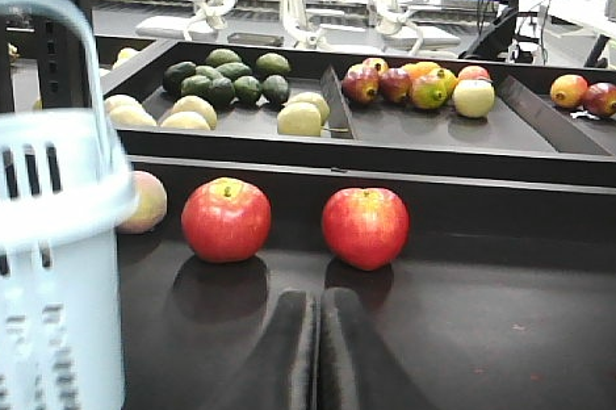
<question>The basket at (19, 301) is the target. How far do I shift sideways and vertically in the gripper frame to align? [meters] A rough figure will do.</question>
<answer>You'd move 0.15 meters left and 0.11 meters down.</answer>
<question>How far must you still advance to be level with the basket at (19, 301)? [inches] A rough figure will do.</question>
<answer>8 inches more.</answer>
